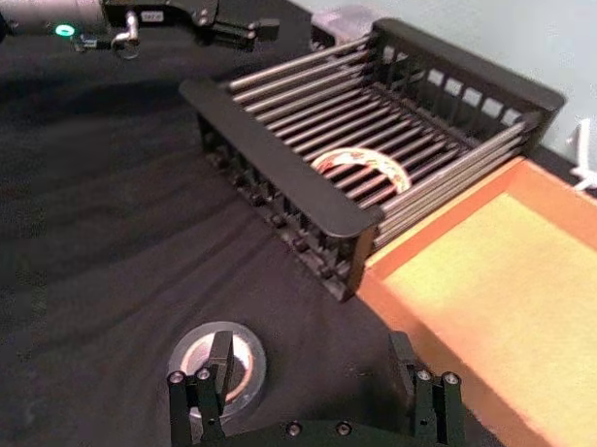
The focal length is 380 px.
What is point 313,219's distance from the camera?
0.227 metres

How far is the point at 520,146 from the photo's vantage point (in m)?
0.341

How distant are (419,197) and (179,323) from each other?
0.195m

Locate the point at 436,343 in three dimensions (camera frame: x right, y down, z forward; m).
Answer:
(0.086, 0.075, 0.237)

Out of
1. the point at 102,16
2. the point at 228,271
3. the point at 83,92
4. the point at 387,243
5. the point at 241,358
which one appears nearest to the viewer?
the point at 241,358

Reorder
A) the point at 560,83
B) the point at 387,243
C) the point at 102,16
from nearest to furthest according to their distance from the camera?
1. the point at 387,243
2. the point at 102,16
3. the point at 560,83

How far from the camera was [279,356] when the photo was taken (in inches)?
10.21

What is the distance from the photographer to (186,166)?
0.391m

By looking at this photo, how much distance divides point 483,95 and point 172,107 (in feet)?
1.134

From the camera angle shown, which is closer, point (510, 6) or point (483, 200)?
point (483, 200)

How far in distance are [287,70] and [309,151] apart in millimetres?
84

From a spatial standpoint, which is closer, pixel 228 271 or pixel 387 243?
pixel 387 243

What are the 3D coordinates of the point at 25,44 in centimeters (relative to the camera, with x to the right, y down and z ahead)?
(-41.2, -27.2, 57.6)

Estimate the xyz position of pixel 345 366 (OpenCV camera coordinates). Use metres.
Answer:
(0.031, 0.096, 0.256)

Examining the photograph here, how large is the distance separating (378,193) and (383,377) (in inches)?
6.56

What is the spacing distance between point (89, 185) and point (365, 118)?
0.977 ft

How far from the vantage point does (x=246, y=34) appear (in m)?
0.340

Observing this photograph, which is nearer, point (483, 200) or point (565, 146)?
point (483, 200)

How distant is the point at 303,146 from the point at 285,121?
1.94 inches

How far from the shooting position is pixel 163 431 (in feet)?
0.745

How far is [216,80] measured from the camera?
20.14 inches

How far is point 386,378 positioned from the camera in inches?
9.85

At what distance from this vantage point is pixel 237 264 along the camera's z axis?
31.0cm
